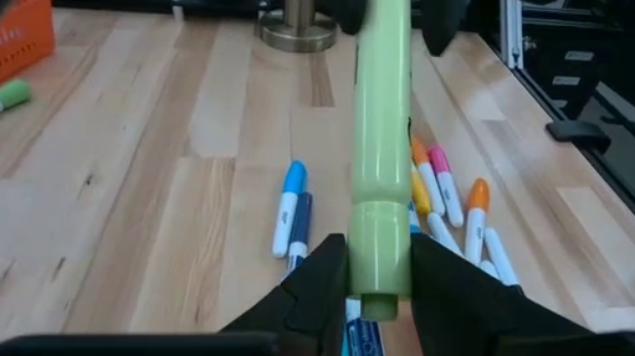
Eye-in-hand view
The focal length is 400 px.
- In three-dimensional space, how far apart are the surface at (189, 67) and the surface at (582, 289)? Round it. Say it as you would aloud.
- forty-one centimetres
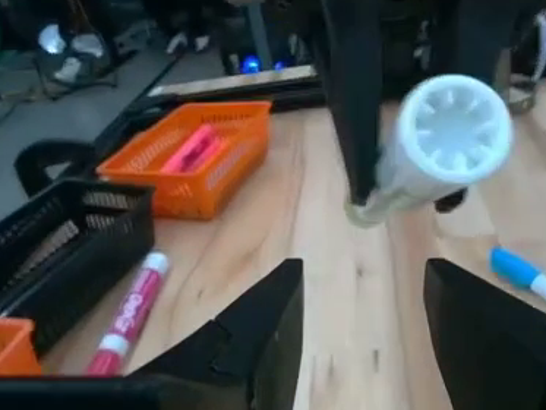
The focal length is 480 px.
- In three-dimensional space, how far apart are the surface at (13, 196) and the surface at (485, 191)? Round it. Say it as you would aloud.
- two hundred eighty-two centimetres
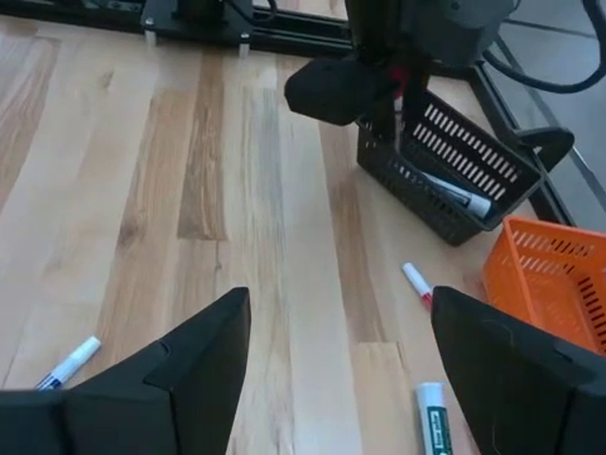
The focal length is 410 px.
- In three-dimensional space, how far apart are the surface at (576, 109) and the surface at (434, 80)? Round it. Say it as you would aloud.
- two hundred thirty-five centimetres
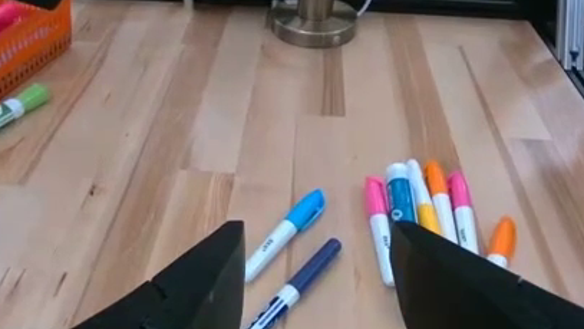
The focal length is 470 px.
- In three-dimensional space, how far apart are the surface at (132, 178) and the surface at (256, 148)? Round it. Say it as you would aloud.
- ten centimetres
